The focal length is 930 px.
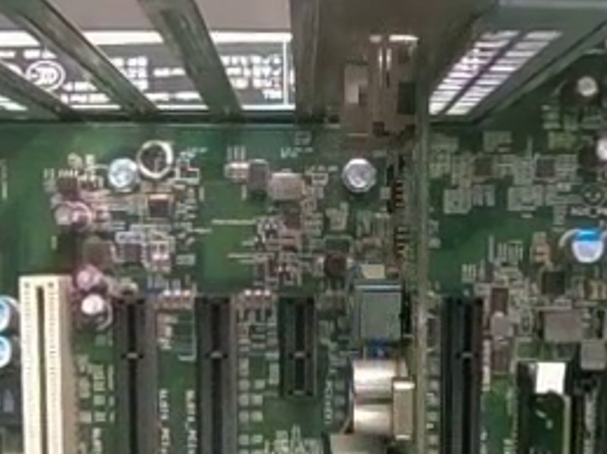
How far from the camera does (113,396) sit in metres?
0.23

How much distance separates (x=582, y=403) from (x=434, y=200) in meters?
0.06

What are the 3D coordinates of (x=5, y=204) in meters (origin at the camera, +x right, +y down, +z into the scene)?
(-0.074, -0.005, 0.233)

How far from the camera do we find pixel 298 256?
0.23 metres

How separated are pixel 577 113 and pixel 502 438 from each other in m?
0.08

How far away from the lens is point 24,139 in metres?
0.23

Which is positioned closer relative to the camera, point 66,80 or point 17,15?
point 17,15

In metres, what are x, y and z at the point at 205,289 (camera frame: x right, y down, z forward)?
(-0.025, 0.016, 0.233)

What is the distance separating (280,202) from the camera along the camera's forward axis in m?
0.23

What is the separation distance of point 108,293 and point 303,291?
1.91 inches

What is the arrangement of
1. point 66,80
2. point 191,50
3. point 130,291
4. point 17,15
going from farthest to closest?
point 130,291
point 66,80
point 191,50
point 17,15

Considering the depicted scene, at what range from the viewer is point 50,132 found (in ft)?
0.77

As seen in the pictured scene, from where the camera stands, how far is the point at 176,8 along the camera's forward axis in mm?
133

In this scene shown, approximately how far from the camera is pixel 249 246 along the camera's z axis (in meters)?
0.23

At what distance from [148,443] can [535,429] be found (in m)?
0.10

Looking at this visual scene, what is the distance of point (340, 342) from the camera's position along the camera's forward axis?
0.23m

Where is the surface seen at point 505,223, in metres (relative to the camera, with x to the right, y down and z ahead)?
(0.051, -0.001, 0.233)

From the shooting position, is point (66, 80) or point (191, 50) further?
point (66, 80)

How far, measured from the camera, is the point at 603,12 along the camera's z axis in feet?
0.42

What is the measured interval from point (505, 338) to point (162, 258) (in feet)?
0.29

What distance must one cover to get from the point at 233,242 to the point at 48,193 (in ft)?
0.15

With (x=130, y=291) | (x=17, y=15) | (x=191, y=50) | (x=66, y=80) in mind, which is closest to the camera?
(x=17, y=15)
